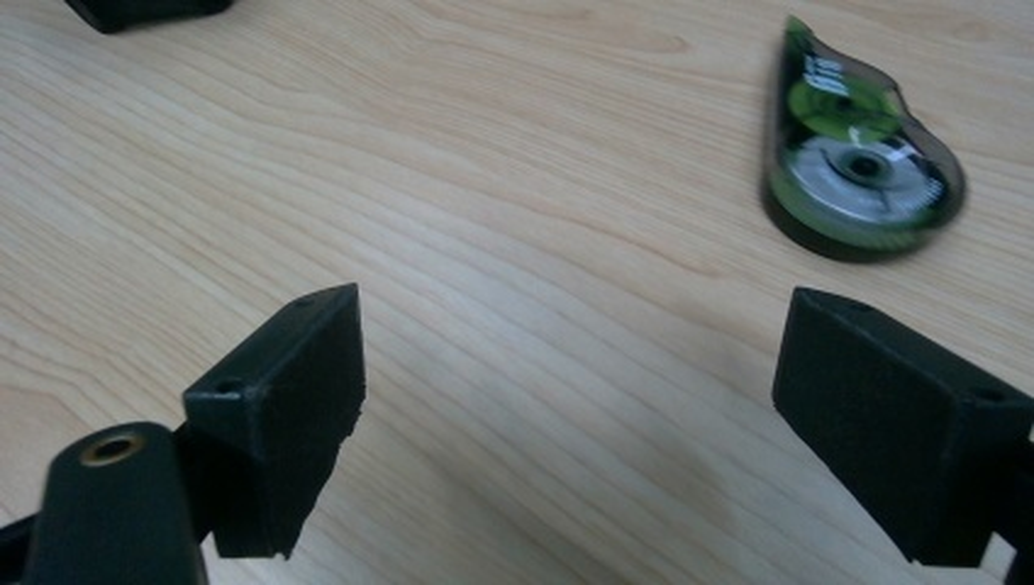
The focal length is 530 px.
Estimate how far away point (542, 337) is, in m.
0.135
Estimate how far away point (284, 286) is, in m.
0.147
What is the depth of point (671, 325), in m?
0.135
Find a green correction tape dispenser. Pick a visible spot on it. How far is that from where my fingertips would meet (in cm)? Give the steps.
Where the fingertips would meet: at (558, 322), depth ≈ 11.2 cm
Green correction tape dispenser: at (866, 181), depth ≈ 14.0 cm
Forward = object depth − fingertip depth = 14.0 − 11.2 = 2.8 cm
Right of the fingertips ≈ 8.4 cm
Down from the fingertips ≈ -3.6 cm
Distance = √(forward² + right² + down²) = √(2.8² + 8.4² + (-3.6)²) = 9.6 cm
